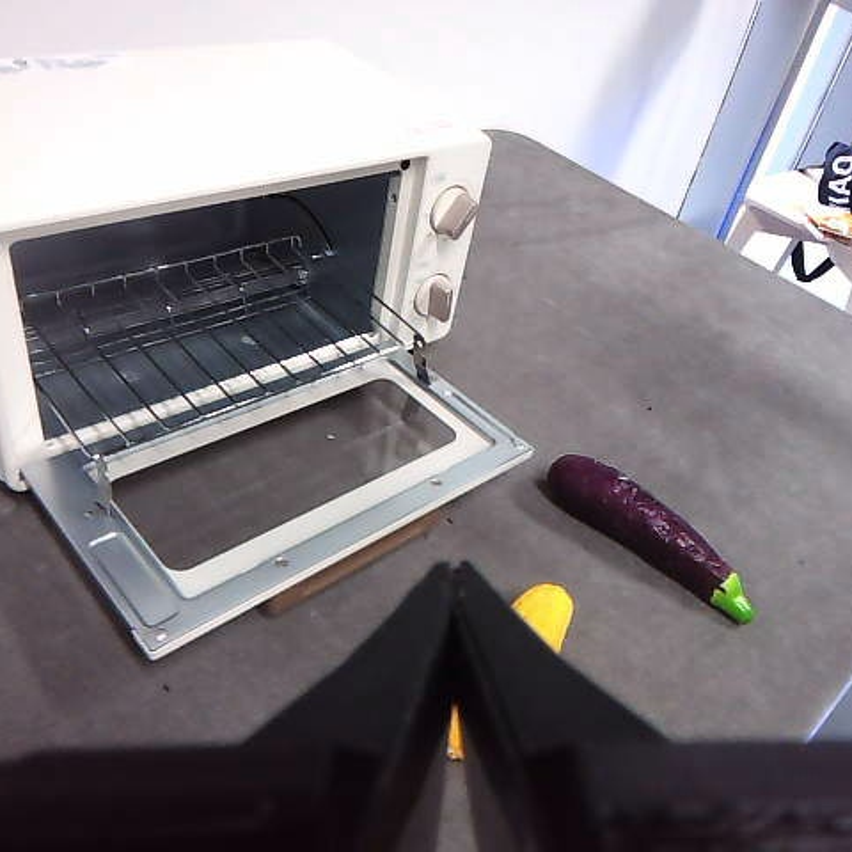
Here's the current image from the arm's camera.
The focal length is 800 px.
Work out how far left or right the corn @ (542, 604) is from the claw. Reply in plain English.
Just about 53 millimeters right.
Determine the axial distance between the fingertips and the corn @ (542, 604). Reply in plain English.
About 306 millimeters, forward only.
